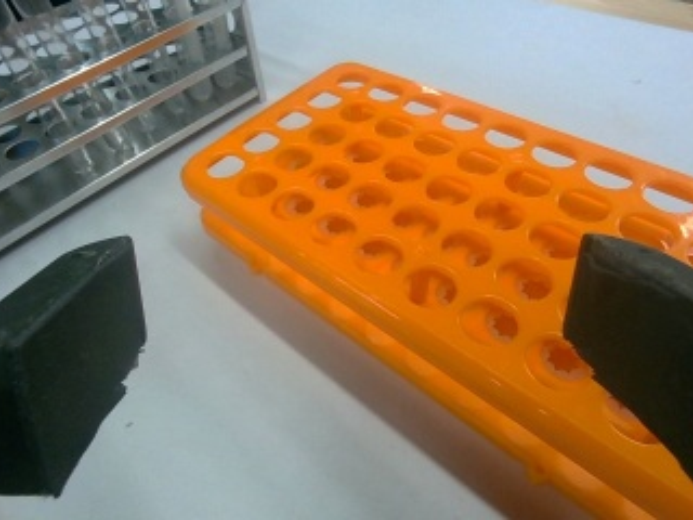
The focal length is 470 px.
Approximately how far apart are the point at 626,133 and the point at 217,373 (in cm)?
26.7

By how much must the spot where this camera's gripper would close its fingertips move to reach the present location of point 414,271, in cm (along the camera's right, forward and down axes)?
(2.1, 5.3, -0.2)

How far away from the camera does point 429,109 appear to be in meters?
0.257

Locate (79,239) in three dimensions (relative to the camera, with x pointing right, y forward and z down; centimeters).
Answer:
(-15.1, 25.7, -1.2)

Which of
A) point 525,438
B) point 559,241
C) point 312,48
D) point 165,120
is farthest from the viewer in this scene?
point 312,48

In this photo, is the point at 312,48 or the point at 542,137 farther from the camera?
the point at 312,48

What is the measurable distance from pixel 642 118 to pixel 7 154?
14.50 inches

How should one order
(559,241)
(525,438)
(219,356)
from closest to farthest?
(525,438) → (559,241) → (219,356)

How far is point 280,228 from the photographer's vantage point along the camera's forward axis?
18.4cm

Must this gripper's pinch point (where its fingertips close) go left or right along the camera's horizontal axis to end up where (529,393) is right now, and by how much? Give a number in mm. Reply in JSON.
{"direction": "right", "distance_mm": 49}

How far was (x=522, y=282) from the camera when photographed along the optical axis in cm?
16.4

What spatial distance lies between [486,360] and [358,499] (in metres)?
0.068

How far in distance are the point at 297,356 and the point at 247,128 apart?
113mm

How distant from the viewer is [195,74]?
0.940 feet

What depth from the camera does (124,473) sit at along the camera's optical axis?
0.566ft

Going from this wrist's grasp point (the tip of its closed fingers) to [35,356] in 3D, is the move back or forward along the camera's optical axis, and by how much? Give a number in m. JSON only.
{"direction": "back", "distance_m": 0.057}

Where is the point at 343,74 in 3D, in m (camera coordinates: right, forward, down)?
(-0.002, 0.258, -0.102)

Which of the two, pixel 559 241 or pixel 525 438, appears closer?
pixel 525 438

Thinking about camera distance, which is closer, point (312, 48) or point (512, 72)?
point (512, 72)

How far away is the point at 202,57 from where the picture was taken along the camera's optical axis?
0.960ft

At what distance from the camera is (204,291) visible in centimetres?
22.7

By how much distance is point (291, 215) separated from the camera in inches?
7.61

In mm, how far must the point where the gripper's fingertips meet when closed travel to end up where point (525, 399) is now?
62

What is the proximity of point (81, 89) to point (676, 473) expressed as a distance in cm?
32.2

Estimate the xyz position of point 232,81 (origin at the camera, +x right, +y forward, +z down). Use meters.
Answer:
(-0.079, 0.321, -0.123)

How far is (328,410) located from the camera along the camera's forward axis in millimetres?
184

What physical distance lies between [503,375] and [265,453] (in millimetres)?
92
